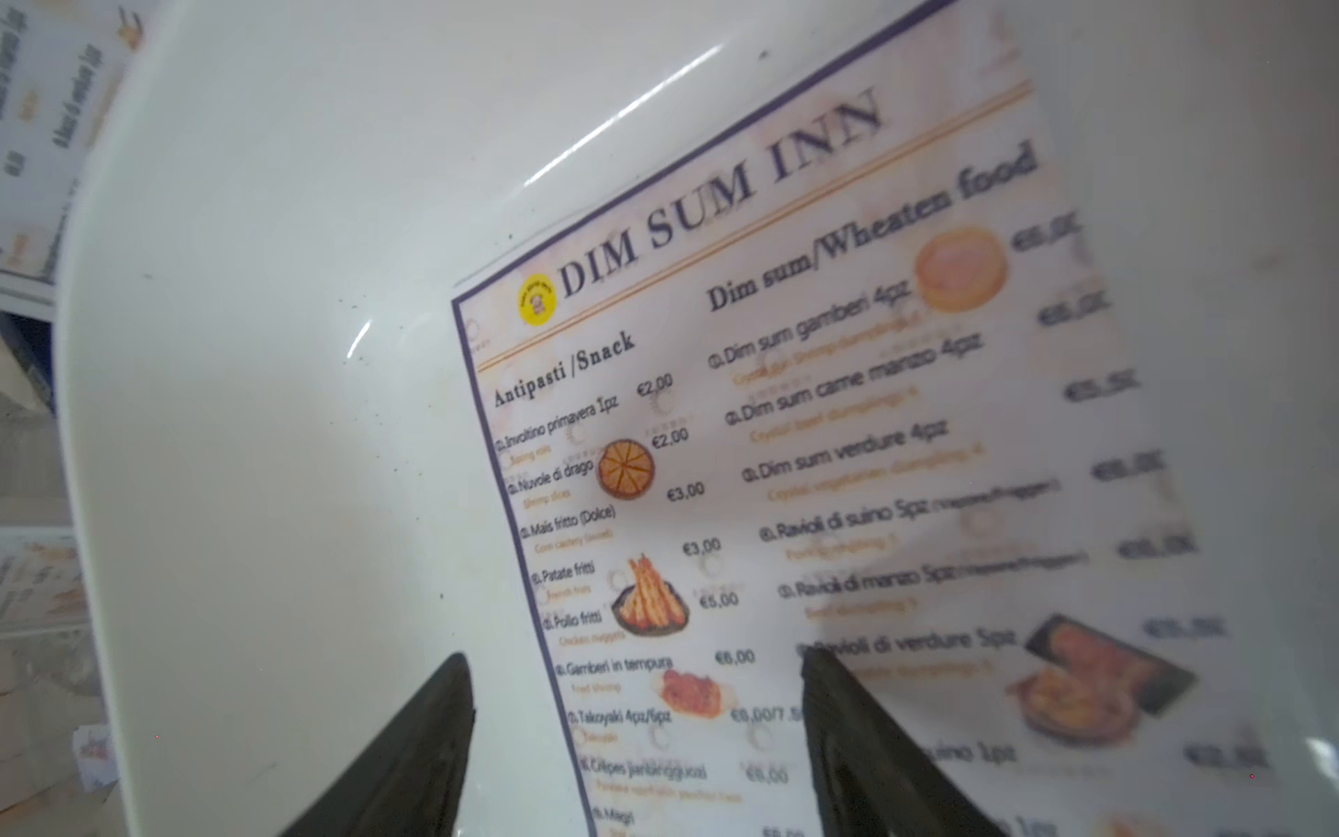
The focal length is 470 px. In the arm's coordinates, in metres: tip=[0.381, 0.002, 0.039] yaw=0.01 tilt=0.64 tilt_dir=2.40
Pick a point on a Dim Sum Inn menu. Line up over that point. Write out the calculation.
Dim Sum Inn menu: at (820, 434)
Going straight down, the gripper lands at: (691, 628)
Offset right in the picture ≈ 0.029 m
Offset up in the picture ≈ 0.047 m
Picture right, in the arm's axes = (cos(yaw), sin(yaw)) = (cos(0.01), sin(0.01)) = (1.000, 0.010)
Picture up, in the arm's axes = (-sin(yaw), cos(yaw)) = (-0.010, 1.000)
Move = offset right × picture right + offset up × picture up = 0.029 × (1.000, 0.010) + 0.047 × (-0.010, 1.000) = (0.029, 0.047) m
Goal = tip + move = (0.381, 0.002) + (0.029, 0.047) = (0.410, 0.049) m
Length of the move = √(0.029² + 0.047²) = 0.055 m
Lined up already (within 0.02 m)? 0.055 ≥ 0.02, so no
